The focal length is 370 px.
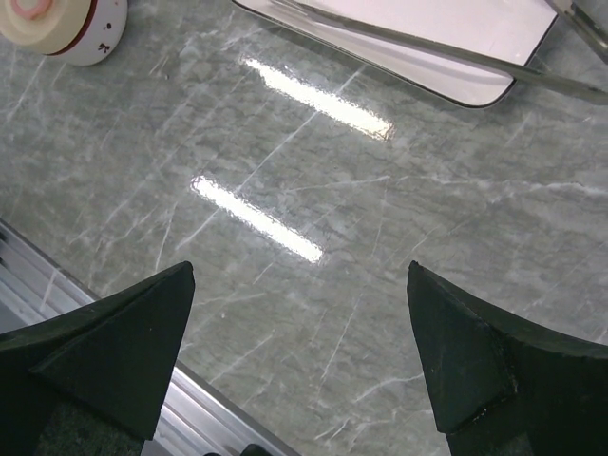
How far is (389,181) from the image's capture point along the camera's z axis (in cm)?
30.6

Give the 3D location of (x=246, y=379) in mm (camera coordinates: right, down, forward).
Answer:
(-63, 150, 363)

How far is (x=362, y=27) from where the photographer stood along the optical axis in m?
0.27

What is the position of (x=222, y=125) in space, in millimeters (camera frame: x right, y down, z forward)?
(-84, -95, 356)

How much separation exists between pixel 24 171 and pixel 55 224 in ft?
0.27

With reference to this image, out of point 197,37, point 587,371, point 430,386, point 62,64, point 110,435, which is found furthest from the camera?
point 62,64

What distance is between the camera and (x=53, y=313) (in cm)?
44.8

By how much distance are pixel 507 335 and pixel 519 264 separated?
23.1cm

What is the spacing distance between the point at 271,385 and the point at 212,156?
0.23m

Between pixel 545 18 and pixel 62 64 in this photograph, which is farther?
pixel 62 64

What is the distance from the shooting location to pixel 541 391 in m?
0.06

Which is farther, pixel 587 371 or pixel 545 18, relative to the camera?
pixel 545 18

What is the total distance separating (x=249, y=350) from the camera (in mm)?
359

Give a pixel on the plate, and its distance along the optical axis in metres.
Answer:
(427, 52), 0.258 metres

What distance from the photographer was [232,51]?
348 millimetres

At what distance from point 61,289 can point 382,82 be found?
428mm

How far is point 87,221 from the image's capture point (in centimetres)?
42.2

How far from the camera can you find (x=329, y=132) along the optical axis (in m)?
0.32
